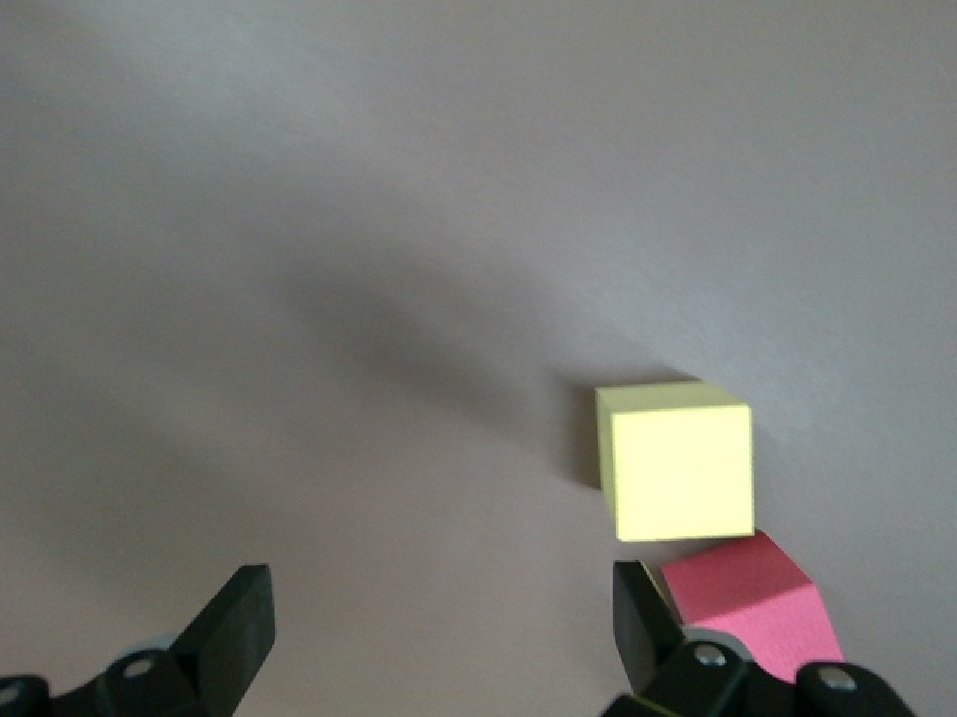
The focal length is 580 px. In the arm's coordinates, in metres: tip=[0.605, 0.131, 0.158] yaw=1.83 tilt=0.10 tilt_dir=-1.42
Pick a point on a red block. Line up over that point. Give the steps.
Red block: at (749, 598)
Spot straight below the gripper: (488, 437)
Offset right in the image ~ 0.127 m
Offset up in the image ~ -0.067 m
Image right, in the arm's axes = (cos(yaw), sin(yaw)) = (cos(1.83), sin(1.83)) = (-0.256, 0.967)
Image up, in the arm's axes = (-sin(yaw), cos(yaw)) = (-0.967, -0.256)
Move = offset right * image right + offset up * image up = 0.127 * (-0.256, 0.967) + (-0.067) * (-0.967, -0.256) = (0.032, 0.140) m
Target = tip + move = (0.605, 0.131) + (0.032, 0.140) = (0.637, 0.271) m
Length of the move = sqrt(0.032**2 + 0.140**2) = 0.144 m
Lined up before the move (within 0.02 m)? 0.144 >= 0.02, so no
